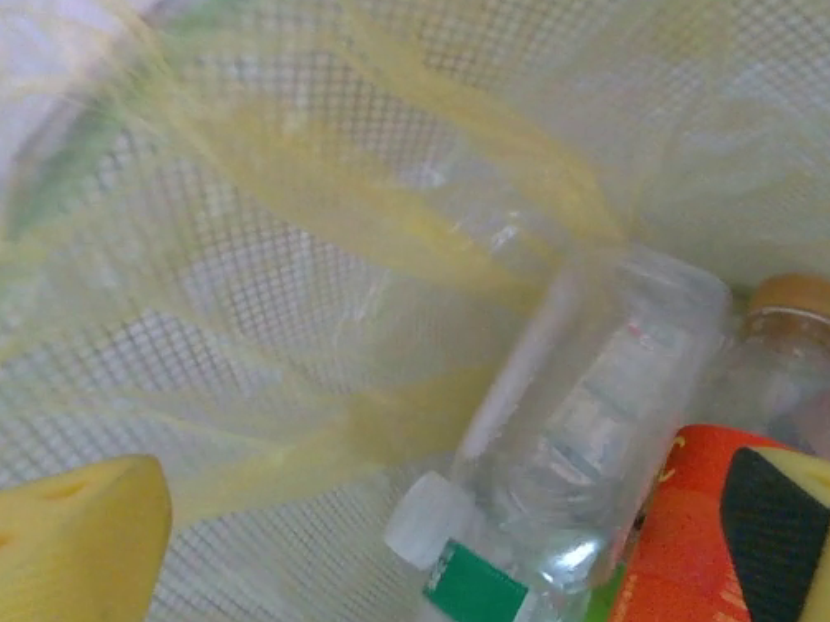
In a 1x2 grid whose cells are indexed by decreasing x, which cell contains the red label @ (688, 546), column 1 or column 0?
(a) column 1
(b) column 0
(b) column 0
If the gripper moved a little to the right in this view, would it get closer to the tan-capped bottle @ (797, 329)?
(a) no
(b) yes
(b) yes
